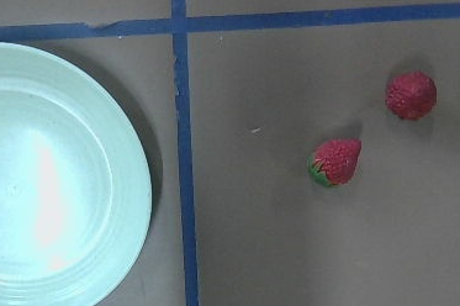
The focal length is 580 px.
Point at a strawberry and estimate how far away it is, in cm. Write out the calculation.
Position in the image: (334, 161)
Edges: (310, 162), (357, 162)
Size in the image = 357 - 310 = 47 px
Actual size ~ 3.1 cm
Distance from the camera = focal length * actual size / size in the image = 580 * 3.1 / 47 = 38.3 cm
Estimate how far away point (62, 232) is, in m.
0.42
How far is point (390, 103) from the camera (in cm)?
39.1
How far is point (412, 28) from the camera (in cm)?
39.6
